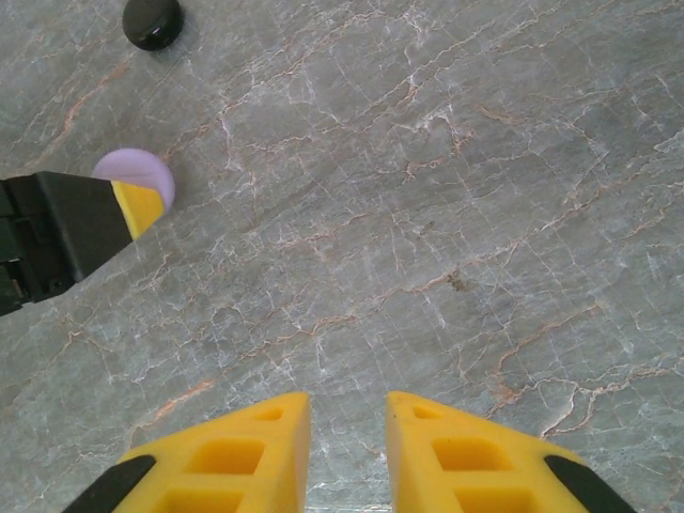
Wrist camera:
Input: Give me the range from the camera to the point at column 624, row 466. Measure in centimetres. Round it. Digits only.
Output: 20
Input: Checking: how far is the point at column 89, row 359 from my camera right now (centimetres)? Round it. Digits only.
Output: 32
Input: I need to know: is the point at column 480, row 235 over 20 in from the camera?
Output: No.
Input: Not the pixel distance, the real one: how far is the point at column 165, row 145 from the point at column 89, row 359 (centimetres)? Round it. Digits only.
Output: 17
